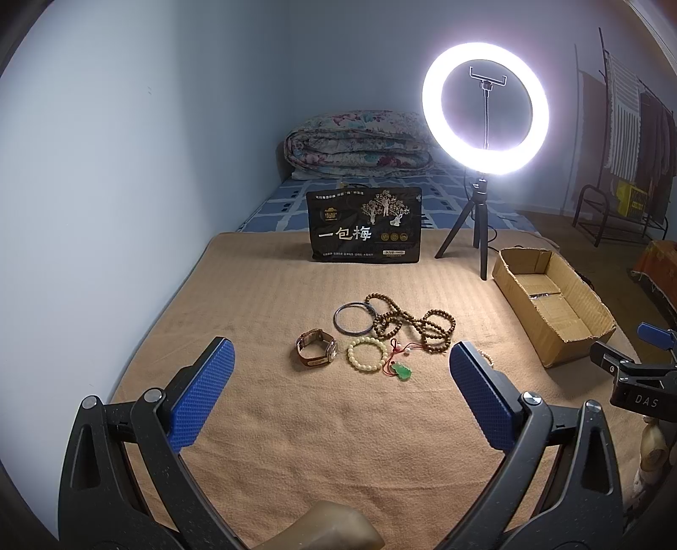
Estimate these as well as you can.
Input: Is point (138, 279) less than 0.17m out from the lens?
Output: No.
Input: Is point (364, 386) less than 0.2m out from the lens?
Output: No.
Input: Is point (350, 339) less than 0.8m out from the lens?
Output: Yes.
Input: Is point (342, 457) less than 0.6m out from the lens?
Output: Yes.
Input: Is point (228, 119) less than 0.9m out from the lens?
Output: Yes.
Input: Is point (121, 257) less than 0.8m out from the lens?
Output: Yes.
